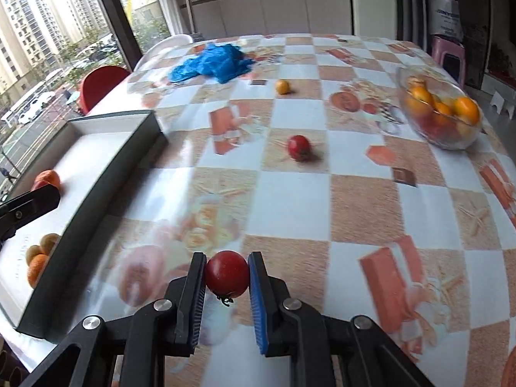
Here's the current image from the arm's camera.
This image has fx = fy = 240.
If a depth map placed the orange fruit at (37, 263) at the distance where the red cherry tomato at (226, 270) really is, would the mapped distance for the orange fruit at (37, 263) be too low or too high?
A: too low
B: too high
A

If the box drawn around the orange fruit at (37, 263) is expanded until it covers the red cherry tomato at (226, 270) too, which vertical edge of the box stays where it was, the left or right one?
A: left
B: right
A

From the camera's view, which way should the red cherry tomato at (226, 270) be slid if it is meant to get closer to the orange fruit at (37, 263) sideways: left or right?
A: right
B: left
B

